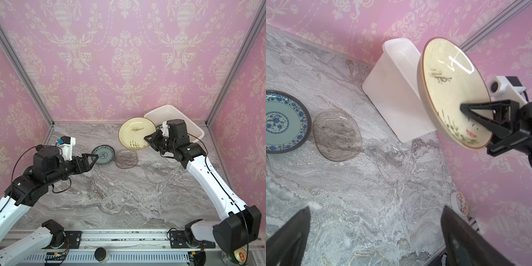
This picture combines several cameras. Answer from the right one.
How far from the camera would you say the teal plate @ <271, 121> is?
Maybe 0.303 m.
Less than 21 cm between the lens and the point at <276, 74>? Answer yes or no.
no
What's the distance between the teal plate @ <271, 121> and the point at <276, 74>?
Roughly 0.135 m.
